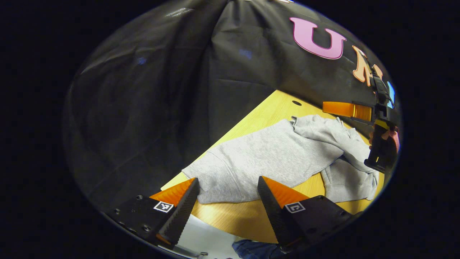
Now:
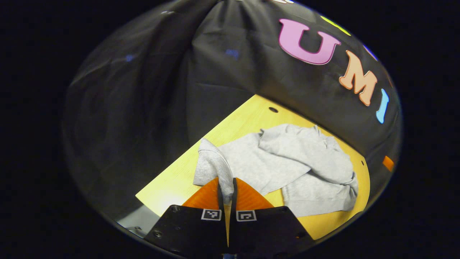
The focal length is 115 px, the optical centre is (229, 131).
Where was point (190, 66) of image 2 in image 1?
[211, 62]
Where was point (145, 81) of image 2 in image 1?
[169, 74]
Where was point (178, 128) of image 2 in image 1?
[201, 124]
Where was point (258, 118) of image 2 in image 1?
[284, 110]
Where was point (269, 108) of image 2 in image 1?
[293, 101]
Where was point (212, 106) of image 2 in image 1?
[236, 101]
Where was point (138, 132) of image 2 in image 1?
[160, 125]
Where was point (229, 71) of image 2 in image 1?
[251, 66]
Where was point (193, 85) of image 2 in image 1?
[216, 80]
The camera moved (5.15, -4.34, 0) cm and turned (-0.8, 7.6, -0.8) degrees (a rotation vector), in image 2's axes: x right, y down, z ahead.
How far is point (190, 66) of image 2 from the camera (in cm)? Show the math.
In image 1: (211, 62)
Lens distortion: too large to triangulate
Depth by eye: about 50.6 cm
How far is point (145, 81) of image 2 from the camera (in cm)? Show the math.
In image 1: (169, 74)
Lens distortion: too large to triangulate
Depth by eye: about 33.2 cm
